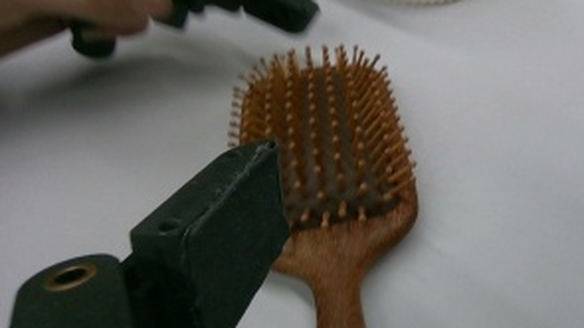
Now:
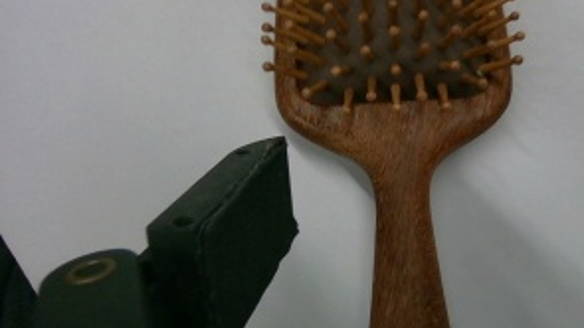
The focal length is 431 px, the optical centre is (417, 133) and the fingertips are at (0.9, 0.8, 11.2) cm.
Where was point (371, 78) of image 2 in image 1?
[306, 208]
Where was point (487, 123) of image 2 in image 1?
[402, 232]
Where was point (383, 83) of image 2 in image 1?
[316, 212]
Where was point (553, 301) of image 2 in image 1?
out of view
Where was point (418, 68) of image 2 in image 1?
[342, 197]
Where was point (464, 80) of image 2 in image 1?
[378, 201]
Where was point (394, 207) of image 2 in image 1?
[329, 306]
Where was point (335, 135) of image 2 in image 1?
[281, 258]
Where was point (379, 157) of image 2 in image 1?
[316, 268]
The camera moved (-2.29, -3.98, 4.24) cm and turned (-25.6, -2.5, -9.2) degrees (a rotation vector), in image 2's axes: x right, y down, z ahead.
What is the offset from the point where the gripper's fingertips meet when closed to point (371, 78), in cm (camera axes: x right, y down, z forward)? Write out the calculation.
Match in image 1: (306, 208)
Lens distortion: small
Without the rotation = (306, 208) rotated by (25.6, 2.5, 9.2) degrees = (328, -5)
Shift in y = -5 - 78 = -83 px
Pixels from centre = -5 - 133 = -138 px
Depth = (focal length * move down - pixels from centre * move ahead) / shift = (431 * (-3.98) - (-138) * 4.24) / (-83) = (-1715.38 - (-585.12)) / (-83) = -1130.26 / (-83) = 13.6 cm
Right of the camera = (x - centre x) * depth / focal length = (371 - 417) * 13.6 / 431 = -1.5 cm
Down from the camera = (y - centre y) * depth / focal length = (78 - 133) * 13.6 / 431 = -1.7 cm
From the fingertips = (right, down, depth) - fingertips = (-1.5, -1.7, 13.6) - (0.9, 0.8, 11.2) = (-2.4, -2.5, 2.4) cm
If I closed now, would that point be between the fingertips? no
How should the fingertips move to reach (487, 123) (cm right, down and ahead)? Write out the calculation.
Match in image 1: (402, 232)
Lens distortion: small
Without the rotation = (402, 232) rotated by (25.6, 2.5, 9.2) degrees = (421, 35)
Shift in y = 35 - 123 = -88 px
Pixels from centre = 35 - 133 = -98 px
Depth = (focal length * move down - pixels from centre * move ahead) / shift = (431 * (-3.98) - (-98) * 4.24) / (-88) = (-1715.38 - (-415.52)) / (-88) = -1299.86 / (-88) = 14.8 cm
Right of the camera = (x - centre x) * depth / focal length = (487 - 417) * 14.8 / 431 = 2.4 cm
Down from the camera = (y - centre y) * depth / focal length = (123 - 133) * 14.8 / 431 = -0.3 cm
From the fingertips = (right, down, depth) - fingertips = (2.4, -0.3, 14.8) - (0.9, 0.8, 11.2) = (1.5, -1.1, 3.6) cm
If I closed now, would that point be between the fingertips? no
